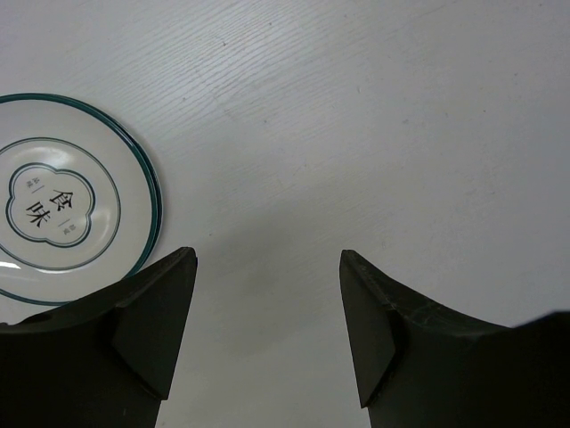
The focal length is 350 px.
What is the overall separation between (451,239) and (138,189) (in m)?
0.313

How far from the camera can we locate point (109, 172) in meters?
0.306

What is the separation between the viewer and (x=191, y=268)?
0.155 meters

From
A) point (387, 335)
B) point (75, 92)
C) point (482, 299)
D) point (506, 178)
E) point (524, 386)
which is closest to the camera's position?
point (524, 386)

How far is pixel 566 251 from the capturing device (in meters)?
0.380

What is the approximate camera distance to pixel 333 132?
32.4 cm

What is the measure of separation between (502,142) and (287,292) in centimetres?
26.2

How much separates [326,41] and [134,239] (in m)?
0.247

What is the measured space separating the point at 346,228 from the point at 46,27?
0.311 m

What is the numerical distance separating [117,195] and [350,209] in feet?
0.711

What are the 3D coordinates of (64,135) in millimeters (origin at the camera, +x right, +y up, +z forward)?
(-182, 69, 295)

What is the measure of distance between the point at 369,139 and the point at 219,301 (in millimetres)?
214

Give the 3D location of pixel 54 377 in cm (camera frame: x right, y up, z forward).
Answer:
(-3.9, -2.8, 6.1)

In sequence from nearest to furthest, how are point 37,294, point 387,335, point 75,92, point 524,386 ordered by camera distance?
point 524,386 < point 387,335 < point 75,92 < point 37,294

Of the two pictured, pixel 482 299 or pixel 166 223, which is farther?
pixel 482 299

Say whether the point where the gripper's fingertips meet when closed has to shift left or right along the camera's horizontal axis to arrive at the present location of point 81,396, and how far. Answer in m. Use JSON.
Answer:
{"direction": "left", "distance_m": 0.034}

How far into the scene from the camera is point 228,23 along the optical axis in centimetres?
29.4

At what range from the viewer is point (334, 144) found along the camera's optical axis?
32.6 centimetres

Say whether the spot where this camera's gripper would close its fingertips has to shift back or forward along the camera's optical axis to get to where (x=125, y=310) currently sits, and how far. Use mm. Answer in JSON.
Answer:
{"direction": "back", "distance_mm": 64}

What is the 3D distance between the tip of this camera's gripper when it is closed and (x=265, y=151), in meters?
0.188

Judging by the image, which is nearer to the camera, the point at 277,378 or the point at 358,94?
the point at 358,94

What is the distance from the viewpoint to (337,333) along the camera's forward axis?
37.1cm

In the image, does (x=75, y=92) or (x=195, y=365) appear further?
(x=195, y=365)

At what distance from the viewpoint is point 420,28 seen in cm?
31.2

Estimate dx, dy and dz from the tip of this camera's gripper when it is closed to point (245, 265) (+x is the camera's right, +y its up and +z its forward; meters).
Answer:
(-0.027, -0.030, 0.193)

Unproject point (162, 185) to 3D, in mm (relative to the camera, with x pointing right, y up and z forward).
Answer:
(-105, 29, 318)

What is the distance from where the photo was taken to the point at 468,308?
382mm
